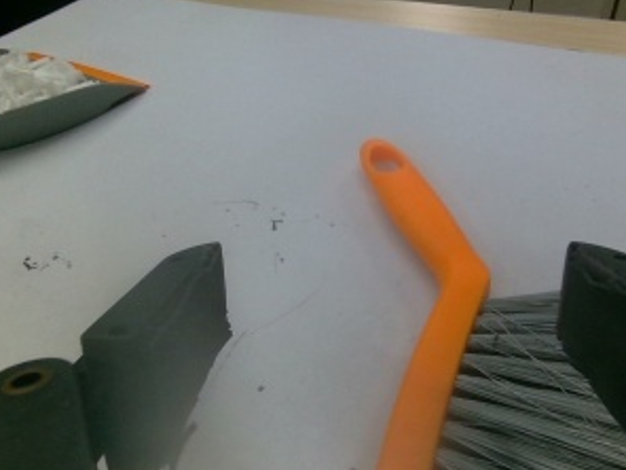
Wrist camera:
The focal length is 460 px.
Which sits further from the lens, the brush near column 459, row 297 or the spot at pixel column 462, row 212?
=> I think the spot at pixel column 462, row 212.
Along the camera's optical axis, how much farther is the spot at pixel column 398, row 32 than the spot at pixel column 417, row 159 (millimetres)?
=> 115 millimetres farther.
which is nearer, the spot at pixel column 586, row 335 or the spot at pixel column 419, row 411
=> Pretty sure it's the spot at pixel column 586, row 335.
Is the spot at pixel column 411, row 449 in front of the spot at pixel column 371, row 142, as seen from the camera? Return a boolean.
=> True
